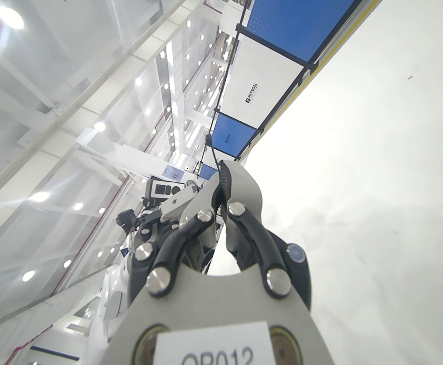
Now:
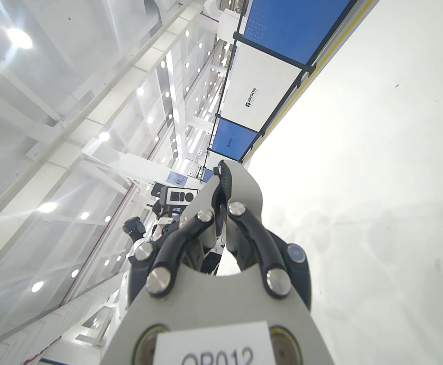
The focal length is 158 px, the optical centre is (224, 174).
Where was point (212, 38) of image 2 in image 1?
[214, 30]
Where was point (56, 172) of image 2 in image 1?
[49, 161]
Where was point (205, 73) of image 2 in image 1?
[206, 66]
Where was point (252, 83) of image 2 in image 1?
[253, 78]
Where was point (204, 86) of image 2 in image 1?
[204, 80]
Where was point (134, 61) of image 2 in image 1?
[133, 50]
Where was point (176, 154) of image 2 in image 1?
[173, 148]
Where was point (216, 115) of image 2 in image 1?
[215, 110]
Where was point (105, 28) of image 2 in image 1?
[103, 13]
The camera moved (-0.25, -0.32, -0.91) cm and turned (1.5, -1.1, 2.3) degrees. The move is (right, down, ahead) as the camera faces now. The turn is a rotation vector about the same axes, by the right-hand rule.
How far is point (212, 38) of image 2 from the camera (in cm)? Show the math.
Match in image 1: (214, 30)
Lens distortion: small
Without the rotation = (214, 30) rotated by (-1.5, 1.1, -2.3) degrees = (212, 38)
Parallax in x = 212 − 212 = 0 px, too small to triangulate
Estimated depth ≈ 622.2 cm
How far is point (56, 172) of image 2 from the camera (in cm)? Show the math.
Match in image 1: (49, 161)
Lens distortion: too large to triangulate
Estimated depth ≈ 299.3 cm
